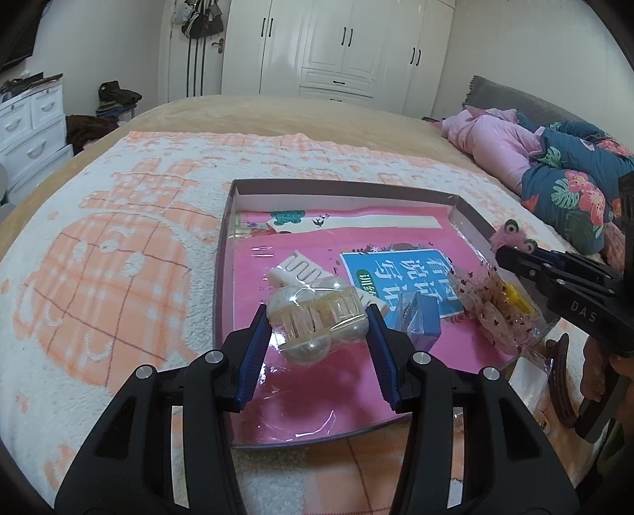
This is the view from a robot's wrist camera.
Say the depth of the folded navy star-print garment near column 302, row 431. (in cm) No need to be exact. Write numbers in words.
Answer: can't see any folded navy star-print garment
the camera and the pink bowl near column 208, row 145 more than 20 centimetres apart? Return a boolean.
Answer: not visible
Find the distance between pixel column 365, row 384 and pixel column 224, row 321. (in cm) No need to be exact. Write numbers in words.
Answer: ten centimetres
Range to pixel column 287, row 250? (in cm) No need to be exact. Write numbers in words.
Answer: twenty-two centimetres
